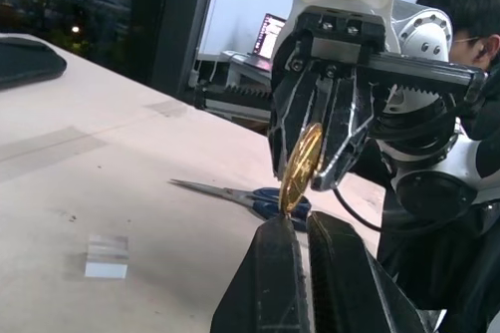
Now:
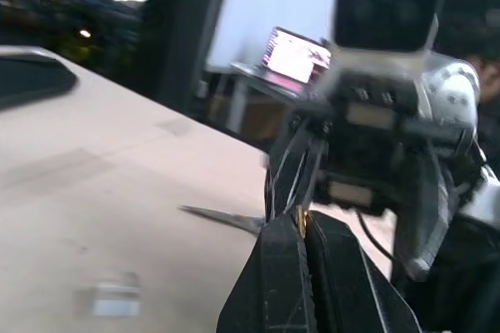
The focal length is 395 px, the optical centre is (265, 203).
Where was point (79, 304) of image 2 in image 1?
[70, 267]
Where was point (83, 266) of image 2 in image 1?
[74, 233]
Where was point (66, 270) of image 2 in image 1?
[57, 237]
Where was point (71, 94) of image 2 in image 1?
[59, 76]
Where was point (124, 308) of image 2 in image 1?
[114, 270]
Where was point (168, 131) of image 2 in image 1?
[158, 112]
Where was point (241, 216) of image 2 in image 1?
[231, 190]
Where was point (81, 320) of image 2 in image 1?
[72, 281]
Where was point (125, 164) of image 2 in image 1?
[114, 141]
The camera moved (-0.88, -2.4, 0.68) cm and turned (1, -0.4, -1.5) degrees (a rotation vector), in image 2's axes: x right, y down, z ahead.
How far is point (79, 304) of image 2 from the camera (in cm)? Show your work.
Same point in image 1: (70, 267)
Lens distortion: small
Without the rotation = (70, 267) rotated by (-1, 0.4, 1.5) degrees = (71, 269)
Shift in y = 269 - 304 = -35 px
Pixels from centre = 269 - 203 = 66 px
Depth = (focal length · move down - pixels from centre · move ahead) / shift = (395 · (-2.4) - 66 · 0.68) / (-35) = (-948 - 44.88) / (-35) = -992.88 / (-35) = 28.4 cm
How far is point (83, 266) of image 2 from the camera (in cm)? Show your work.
Same point in image 1: (74, 233)
Lens distortion: small
Without the rotation = (74, 233) rotated by (-1, 0.4, 1.5) degrees = (76, 235)
Shift in y = 235 - 266 = -31 px
Pixels from centre = 235 - 203 = 32 px
Depth = (focal length · move down - pixels from centre · move ahead) / shift = (395 · (-2.4) - 32 · 0.68) / (-31) = (-948 - 21.76) / (-31) = -969.76 / (-31) = 31.3 cm
